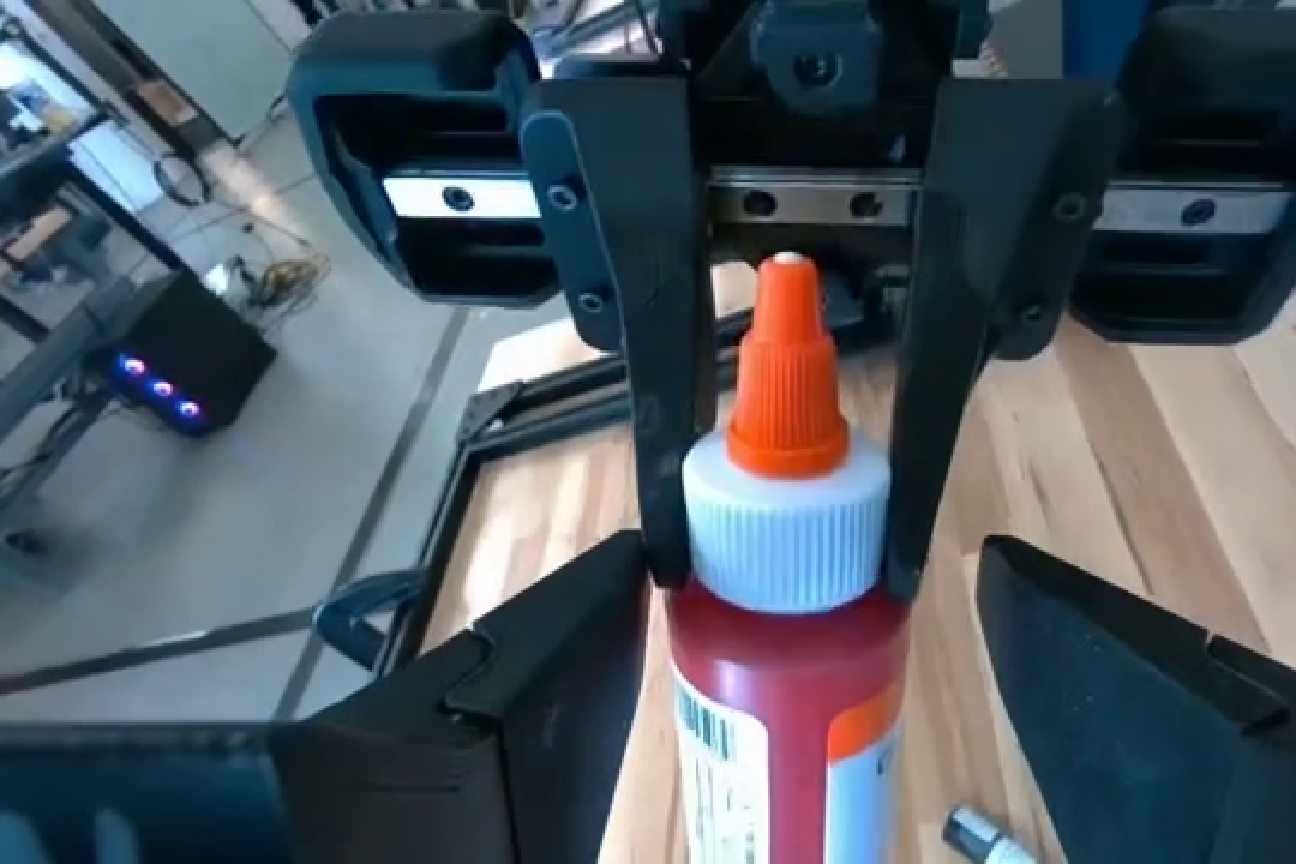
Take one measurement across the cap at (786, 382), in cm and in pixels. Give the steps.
Actual size ~ 4.1 cm
Endpoints: (786, 253), (786, 613)
Size in pixels = 613 - 253 = 360 px
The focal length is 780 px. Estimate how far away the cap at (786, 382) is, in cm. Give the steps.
Depth = focal length * actual size / size in pixels = 780 * 4.1 / 360 = 8.9 cm
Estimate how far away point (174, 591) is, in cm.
252.5
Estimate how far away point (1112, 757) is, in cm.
7.6
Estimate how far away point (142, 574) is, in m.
2.676
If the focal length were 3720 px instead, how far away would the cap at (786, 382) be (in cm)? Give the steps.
Depth = focal length * actual size / size in pixels = 3720 * 4.1 / 360 = 42.4 cm
